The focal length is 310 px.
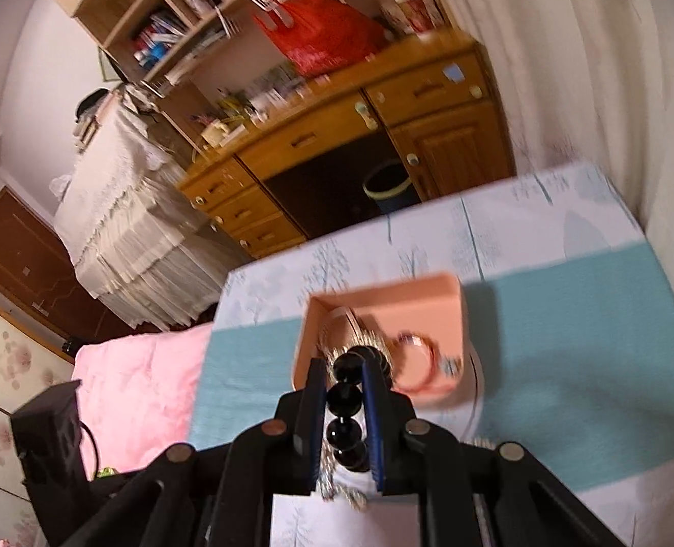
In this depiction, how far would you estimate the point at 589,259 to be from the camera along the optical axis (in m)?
0.250

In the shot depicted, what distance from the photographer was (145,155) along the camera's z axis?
112.0cm

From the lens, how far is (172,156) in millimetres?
1184

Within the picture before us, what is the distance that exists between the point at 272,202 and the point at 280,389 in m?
0.906

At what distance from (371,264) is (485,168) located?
725 millimetres

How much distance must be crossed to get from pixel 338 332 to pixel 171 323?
188.0 centimetres

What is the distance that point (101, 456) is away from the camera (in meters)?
0.751

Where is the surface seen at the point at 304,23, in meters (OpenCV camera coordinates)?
(-0.103, -0.760, 0.714)

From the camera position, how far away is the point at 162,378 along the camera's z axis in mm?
760

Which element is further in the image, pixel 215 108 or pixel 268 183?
pixel 215 108

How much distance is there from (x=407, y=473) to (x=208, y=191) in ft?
4.088

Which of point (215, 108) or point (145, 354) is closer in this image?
point (145, 354)

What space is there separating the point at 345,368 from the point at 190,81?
1642 millimetres

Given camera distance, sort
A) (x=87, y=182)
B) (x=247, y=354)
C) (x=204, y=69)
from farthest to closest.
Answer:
1. (x=87, y=182)
2. (x=204, y=69)
3. (x=247, y=354)

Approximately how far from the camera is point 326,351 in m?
0.346

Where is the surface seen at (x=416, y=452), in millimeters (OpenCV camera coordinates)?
(20, 45, 67)

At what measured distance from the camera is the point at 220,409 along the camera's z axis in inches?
16.03

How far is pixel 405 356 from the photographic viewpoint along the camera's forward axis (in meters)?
0.309

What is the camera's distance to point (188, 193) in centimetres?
114.1

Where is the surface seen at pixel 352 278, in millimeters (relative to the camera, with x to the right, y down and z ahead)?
(21, 6, 419)

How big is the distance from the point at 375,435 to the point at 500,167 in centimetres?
103.4

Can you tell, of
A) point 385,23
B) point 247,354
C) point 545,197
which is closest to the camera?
point 545,197

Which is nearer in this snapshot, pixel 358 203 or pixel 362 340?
pixel 362 340
